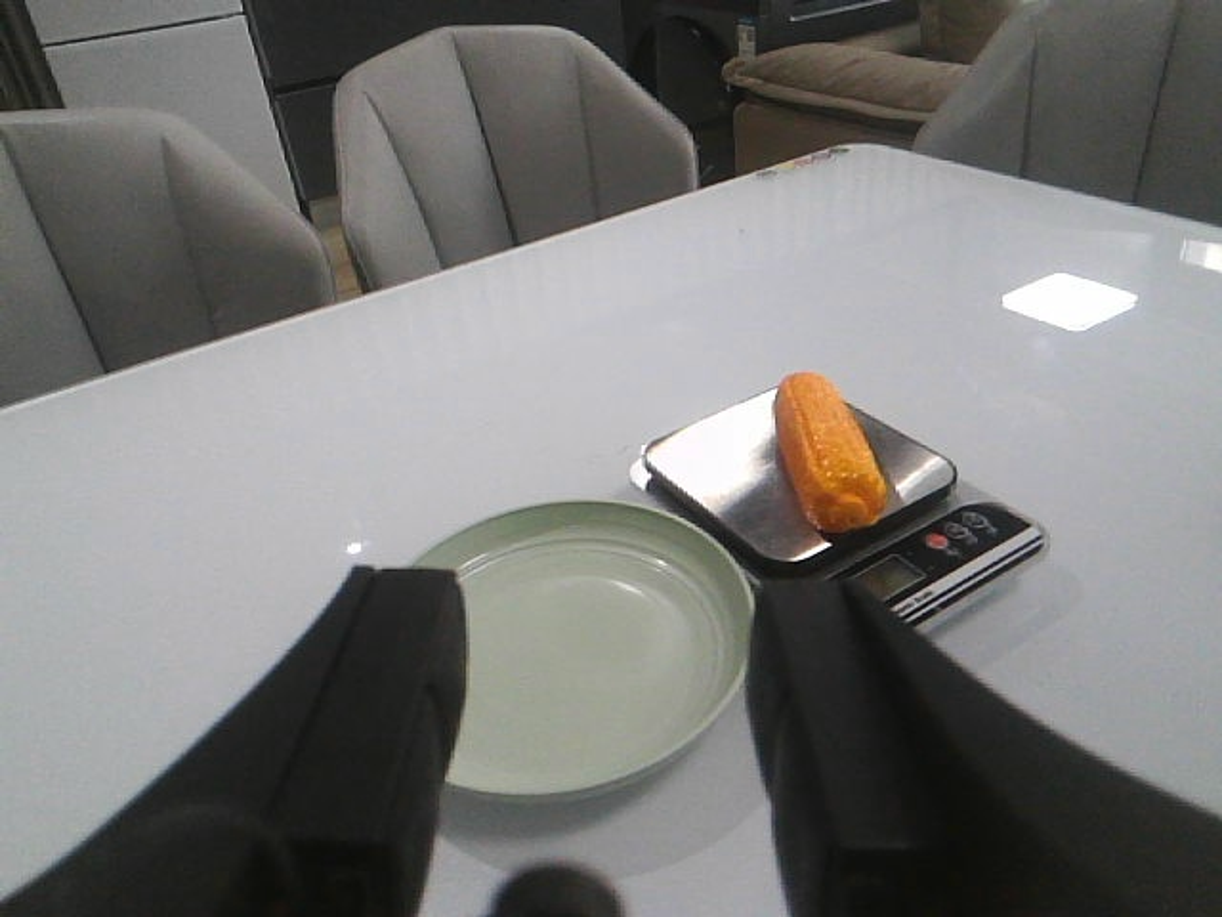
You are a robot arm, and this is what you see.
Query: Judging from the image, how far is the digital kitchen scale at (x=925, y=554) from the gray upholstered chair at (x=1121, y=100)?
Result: 897 mm
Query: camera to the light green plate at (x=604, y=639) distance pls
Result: 482 mm
